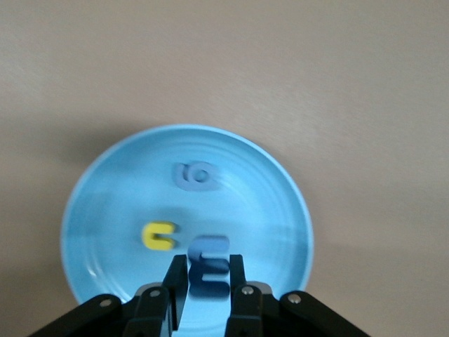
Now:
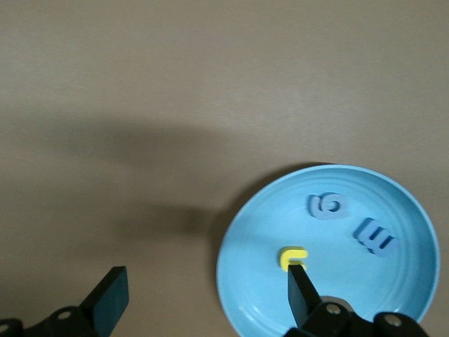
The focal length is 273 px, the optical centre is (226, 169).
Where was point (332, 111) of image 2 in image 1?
[204, 70]
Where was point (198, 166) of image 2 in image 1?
[53, 123]
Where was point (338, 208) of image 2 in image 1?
[207, 179]
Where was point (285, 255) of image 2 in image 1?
[147, 229]
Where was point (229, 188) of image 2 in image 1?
[88, 149]
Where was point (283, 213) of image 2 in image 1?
[145, 181]
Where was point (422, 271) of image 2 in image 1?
[298, 255]
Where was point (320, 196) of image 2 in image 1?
[186, 165]
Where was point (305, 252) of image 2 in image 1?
[170, 227]
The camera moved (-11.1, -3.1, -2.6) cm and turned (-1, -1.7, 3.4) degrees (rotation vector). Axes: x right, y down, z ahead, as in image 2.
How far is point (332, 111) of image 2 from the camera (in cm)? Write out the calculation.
Match in image 1: (204, 70)
Lens distortion: small
With the camera's turn undone = (204, 70) rotated by (1, 1.7, -3.4) degrees = (206, 66)
Shift in x = 206 - 332 = -126 px
Pixels from centre = 206 - 226 = -20 px
Depth = (focal length · move right - pixels from centre · move ahead) / shift = (273 · (-11.1) - (-20) · (-2.6)) / (-126) = (-3030.3 - 52) / (-126) = -3082.3 / (-126) = 24.5 cm
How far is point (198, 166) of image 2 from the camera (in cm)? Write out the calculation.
Match in image 1: (53, 123)
Lens distortion: small
With the camera's turn undone = (53, 123) rotated by (1, 1.7, -3.4) degrees = (61, 129)
Shift in x = 61 - 198 = -137 px
Pixels from centre = 61 - 226 = -165 px
Depth = (focal length · move right - pixels from centre · move ahead) / shift = (273 · (-11.1) - (-165) · (-2.6)) / (-137) = (-3030.3 - 429) / (-137) = -3459.3 / (-137) = 25.3 cm
